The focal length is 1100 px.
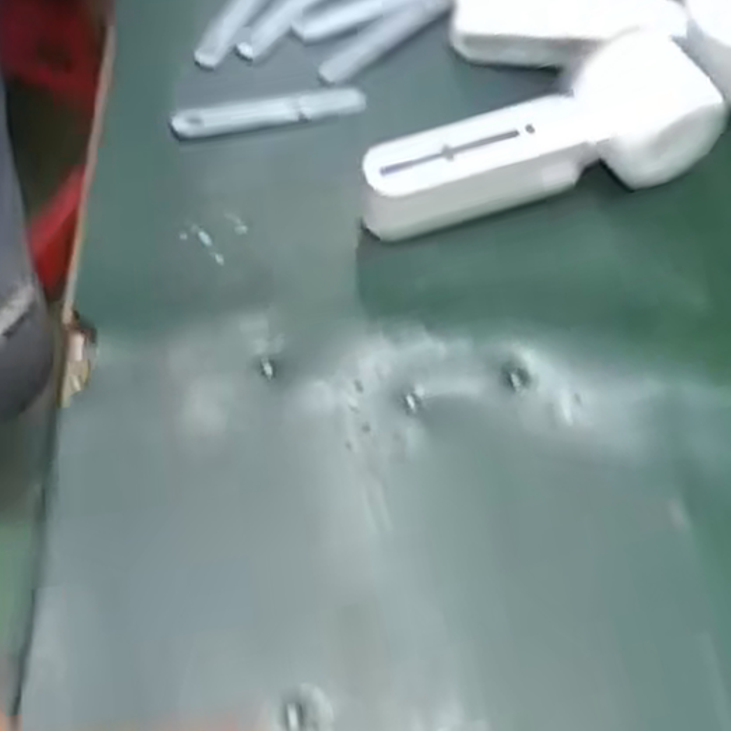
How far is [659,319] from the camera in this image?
49.6cm

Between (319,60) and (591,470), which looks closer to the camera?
(591,470)

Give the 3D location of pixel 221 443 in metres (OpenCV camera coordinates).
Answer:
(-0.057, 0.030, 0.445)

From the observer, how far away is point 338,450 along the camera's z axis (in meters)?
0.449

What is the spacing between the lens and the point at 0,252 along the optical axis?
35.66 inches

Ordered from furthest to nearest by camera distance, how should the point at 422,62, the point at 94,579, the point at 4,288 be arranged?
the point at 4,288 → the point at 422,62 → the point at 94,579

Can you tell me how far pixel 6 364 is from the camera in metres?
0.953

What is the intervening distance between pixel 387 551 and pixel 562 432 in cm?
8.5

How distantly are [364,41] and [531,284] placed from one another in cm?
15.8

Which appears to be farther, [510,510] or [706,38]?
[706,38]

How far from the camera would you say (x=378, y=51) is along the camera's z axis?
55.1 centimetres

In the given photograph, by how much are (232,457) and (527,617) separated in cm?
12.6

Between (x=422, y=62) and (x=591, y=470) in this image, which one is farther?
(x=422, y=62)

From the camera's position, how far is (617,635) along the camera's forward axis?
17.37 inches

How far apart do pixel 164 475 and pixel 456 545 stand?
0.116 meters

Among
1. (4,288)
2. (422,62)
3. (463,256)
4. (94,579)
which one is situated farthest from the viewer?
(4,288)

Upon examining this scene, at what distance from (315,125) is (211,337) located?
132 millimetres

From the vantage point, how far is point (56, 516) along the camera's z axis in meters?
0.430

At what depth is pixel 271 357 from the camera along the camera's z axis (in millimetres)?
472

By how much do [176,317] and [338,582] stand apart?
0.124m

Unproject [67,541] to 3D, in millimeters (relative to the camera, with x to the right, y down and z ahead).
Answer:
(-112, 65, 427)

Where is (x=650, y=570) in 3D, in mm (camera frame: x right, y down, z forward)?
(106, 74, 443)

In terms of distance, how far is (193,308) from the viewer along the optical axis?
1.540 feet
